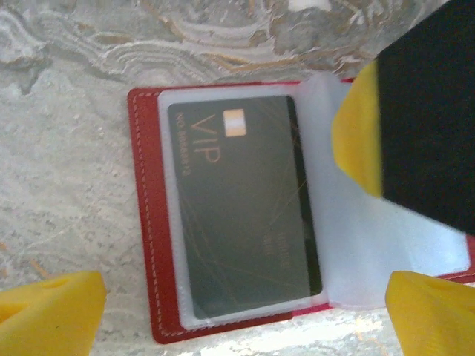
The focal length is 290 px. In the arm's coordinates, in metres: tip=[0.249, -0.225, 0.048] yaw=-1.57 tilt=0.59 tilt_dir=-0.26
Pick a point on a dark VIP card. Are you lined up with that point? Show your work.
Dark VIP card: at (241, 211)
Spot straight below the gripper: (235, 273)
Gap right in the picture: about 0.002 m
Gap up in the picture: about 0.025 m
Picture right, in the arm's axes = (cos(yaw), sin(yaw)) = (cos(-1.57), sin(-1.57)) = (0.001, -1.000)
Picture up, in the arm's axes = (-sin(yaw), cos(yaw)) = (1.000, 0.001)
Move = gap right * picture right + gap up * picture up = 0.002 * (0.001, -1.000) + 0.025 * (1.000, 0.001) = (0.025, -0.002) m
New position = tip + move = (0.249, -0.225) + (0.025, -0.002) = (0.274, -0.227) m
Distance to move = sqrt(0.025^2 + (-0.002)^2) = 0.025 m
Lined up (within 0.02 m)? 0.025 >= 0.02, so no
